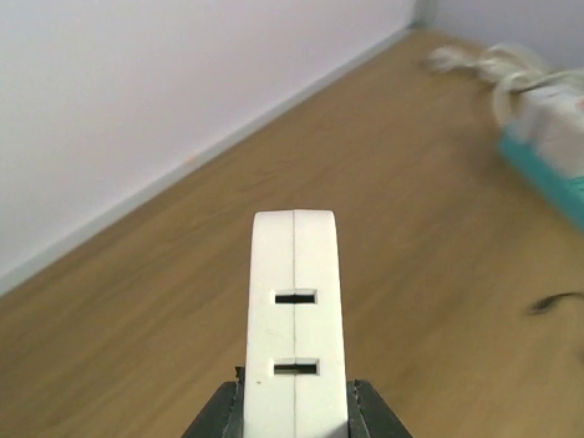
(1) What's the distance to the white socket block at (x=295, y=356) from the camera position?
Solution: Approximately 0.079 m.
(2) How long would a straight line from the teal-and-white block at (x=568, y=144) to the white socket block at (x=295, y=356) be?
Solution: Approximately 0.469 m.
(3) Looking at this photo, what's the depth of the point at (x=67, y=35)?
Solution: Approximately 0.375 m.
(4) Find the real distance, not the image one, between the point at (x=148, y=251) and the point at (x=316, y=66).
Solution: Approximately 0.379 m.
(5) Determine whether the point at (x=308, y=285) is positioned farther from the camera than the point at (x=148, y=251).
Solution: No.
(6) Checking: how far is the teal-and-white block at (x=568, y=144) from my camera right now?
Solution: Approximately 0.459 m.
